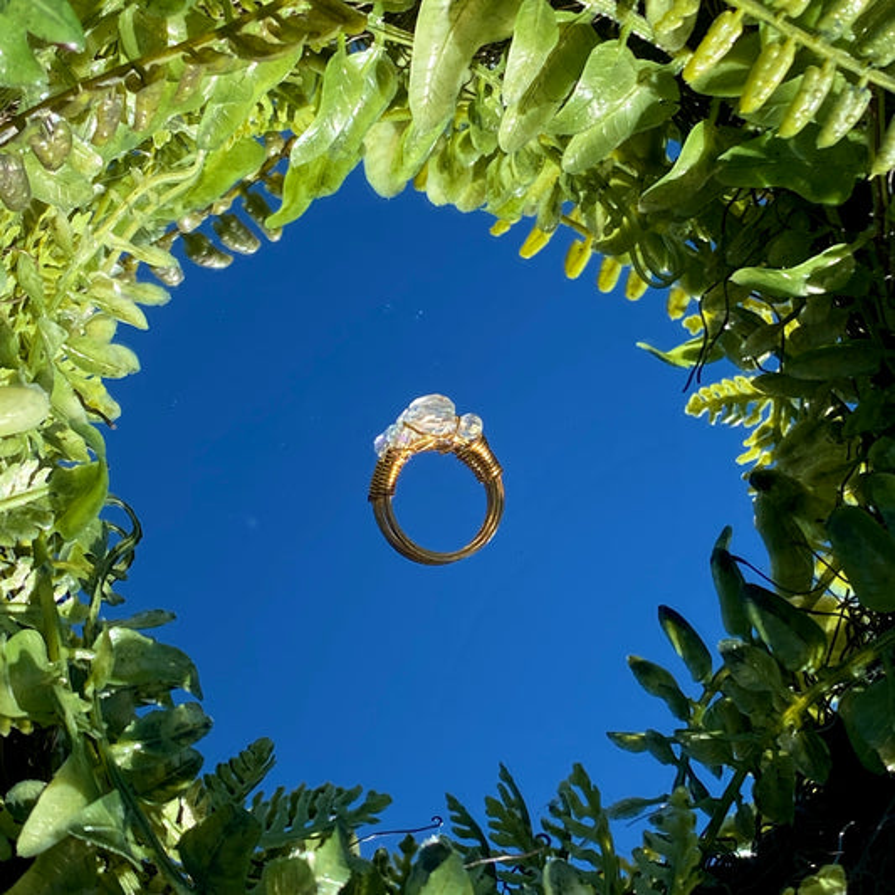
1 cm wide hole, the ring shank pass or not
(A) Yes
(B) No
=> B
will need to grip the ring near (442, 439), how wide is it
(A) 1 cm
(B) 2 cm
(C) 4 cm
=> B
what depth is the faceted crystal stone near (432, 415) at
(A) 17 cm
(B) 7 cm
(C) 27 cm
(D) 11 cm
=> C
